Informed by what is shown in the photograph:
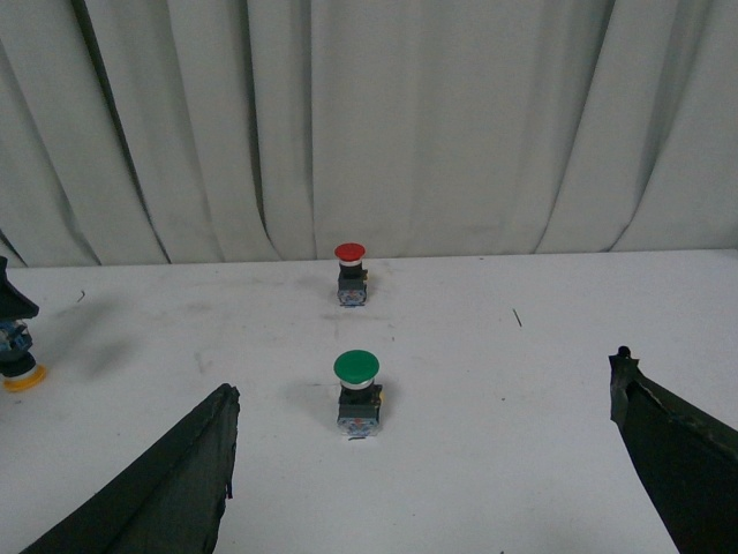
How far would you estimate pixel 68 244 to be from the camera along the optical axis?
697 mm

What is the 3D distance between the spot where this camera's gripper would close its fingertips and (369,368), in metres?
0.29

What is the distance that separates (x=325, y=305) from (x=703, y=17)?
553 mm

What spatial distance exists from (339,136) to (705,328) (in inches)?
19.69

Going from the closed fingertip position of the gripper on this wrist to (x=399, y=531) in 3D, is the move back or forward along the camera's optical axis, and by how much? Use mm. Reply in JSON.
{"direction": "forward", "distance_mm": 240}

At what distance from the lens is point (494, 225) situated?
0.67m

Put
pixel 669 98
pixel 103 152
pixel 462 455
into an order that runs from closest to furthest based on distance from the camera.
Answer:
pixel 462 455 < pixel 669 98 < pixel 103 152

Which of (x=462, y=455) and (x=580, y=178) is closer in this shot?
(x=462, y=455)

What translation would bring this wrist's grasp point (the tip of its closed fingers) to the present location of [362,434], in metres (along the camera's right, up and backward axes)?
(-0.014, -0.115, -0.314)

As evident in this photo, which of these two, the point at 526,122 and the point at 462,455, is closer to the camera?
the point at 462,455

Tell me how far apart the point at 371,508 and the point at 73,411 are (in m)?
0.32

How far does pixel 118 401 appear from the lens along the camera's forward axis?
46.8 centimetres

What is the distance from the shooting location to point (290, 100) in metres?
0.55

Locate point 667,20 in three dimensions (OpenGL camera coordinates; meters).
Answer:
(0.333, 0.294, -0.510)

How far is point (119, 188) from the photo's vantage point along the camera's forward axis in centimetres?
63.5

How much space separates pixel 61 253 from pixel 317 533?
620mm

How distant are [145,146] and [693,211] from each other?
764mm

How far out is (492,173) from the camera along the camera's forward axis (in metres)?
0.62

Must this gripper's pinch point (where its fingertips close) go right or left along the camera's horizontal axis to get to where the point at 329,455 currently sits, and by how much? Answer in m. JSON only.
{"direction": "left", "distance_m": 0.043}

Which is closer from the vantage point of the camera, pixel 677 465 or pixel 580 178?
pixel 677 465

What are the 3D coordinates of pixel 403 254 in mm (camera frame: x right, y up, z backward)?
(51, 43, -706)

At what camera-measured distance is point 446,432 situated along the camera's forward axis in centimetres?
41.9

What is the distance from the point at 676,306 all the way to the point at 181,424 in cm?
65.3

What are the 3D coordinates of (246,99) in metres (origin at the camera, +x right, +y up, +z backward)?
(-0.151, 0.224, -0.559)

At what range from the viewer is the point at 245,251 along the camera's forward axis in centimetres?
70.0

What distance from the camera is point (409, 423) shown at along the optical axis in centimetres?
42.9

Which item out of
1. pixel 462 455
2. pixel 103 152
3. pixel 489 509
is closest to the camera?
pixel 489 509
